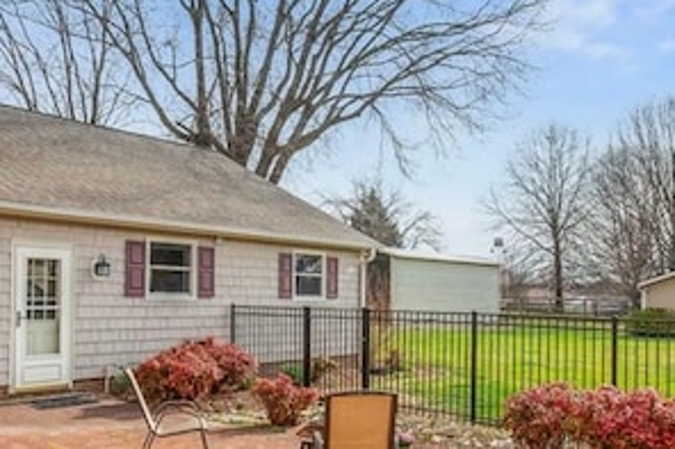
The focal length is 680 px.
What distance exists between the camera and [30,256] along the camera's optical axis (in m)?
10.4

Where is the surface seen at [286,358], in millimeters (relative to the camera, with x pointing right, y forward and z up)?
(-1042, 13631, -2769)

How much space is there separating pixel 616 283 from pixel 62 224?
113ft

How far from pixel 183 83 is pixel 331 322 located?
1360cm

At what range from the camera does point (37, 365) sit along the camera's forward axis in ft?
33.8

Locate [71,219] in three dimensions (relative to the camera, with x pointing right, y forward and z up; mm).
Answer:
(-4169, 10784, 34)

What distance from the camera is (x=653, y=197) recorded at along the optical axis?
37.3m

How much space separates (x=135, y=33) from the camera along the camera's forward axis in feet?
81.8

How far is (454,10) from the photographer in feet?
79.0

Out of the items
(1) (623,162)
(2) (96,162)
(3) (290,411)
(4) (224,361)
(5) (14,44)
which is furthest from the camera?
(1) (623,162)

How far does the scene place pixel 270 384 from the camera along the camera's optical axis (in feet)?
26.8

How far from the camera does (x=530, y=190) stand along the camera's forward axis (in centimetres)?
4230

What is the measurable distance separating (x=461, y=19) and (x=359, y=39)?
12.1 ft

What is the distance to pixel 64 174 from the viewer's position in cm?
1200

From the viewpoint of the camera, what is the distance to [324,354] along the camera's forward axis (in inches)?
550

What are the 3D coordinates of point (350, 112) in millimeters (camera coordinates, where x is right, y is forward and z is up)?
(465, 25354, 3954)

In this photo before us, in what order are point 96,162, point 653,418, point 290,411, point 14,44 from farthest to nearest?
point 14,44, point 96,162, point 290,411, point 653,418

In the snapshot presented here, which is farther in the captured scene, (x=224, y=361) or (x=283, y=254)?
(x=283, y=254)

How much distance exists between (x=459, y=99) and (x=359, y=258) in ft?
32.3

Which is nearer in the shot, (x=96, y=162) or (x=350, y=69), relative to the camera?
(x=96, y=162)

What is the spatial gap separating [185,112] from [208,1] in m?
3.99

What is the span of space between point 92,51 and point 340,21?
357 inches

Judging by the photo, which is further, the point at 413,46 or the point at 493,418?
the point at 413,46
